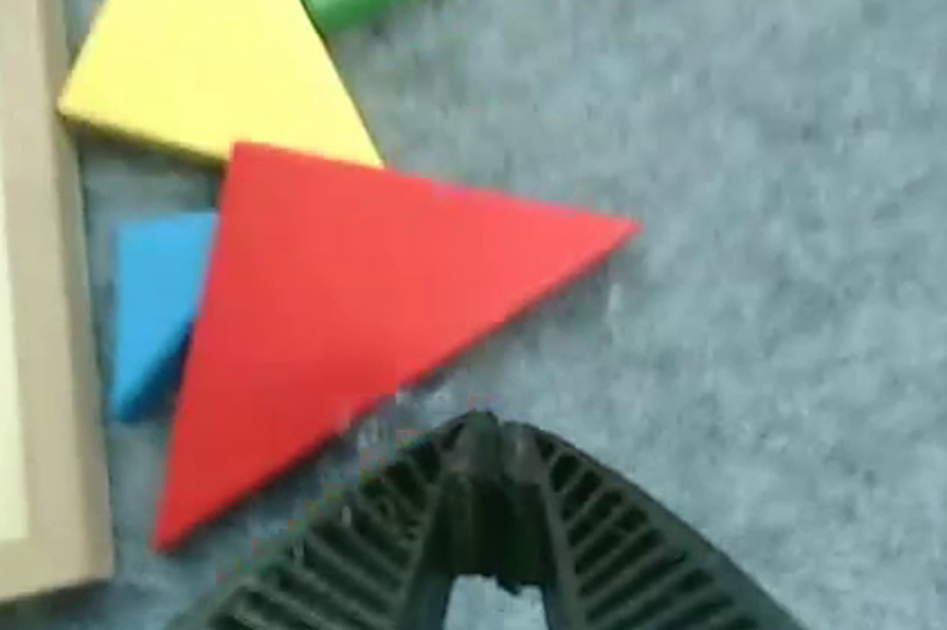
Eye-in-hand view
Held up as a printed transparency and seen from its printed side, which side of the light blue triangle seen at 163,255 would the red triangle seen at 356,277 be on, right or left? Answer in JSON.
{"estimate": "right"}
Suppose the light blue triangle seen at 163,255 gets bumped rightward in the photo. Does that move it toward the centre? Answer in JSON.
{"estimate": "yes"}
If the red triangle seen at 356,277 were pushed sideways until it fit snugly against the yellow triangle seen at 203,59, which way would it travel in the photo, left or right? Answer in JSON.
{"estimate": "left"}
